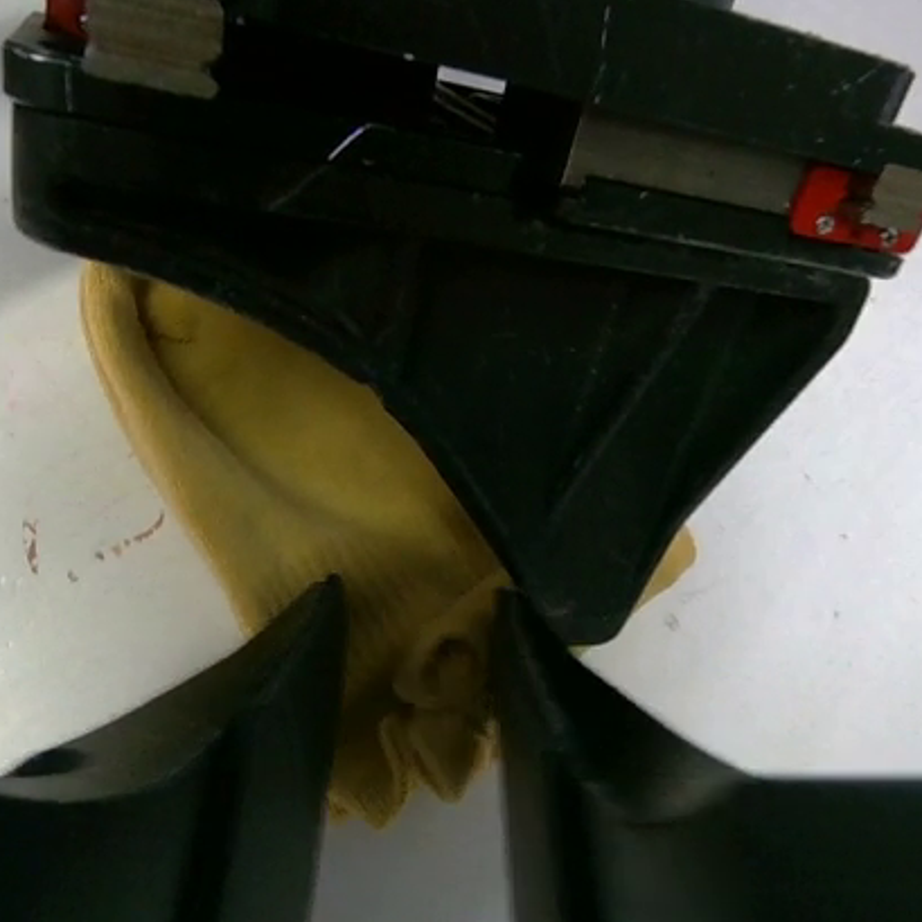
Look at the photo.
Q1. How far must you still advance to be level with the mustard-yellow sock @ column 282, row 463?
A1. 0.024 m.

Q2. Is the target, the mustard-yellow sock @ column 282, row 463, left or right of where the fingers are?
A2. Left.

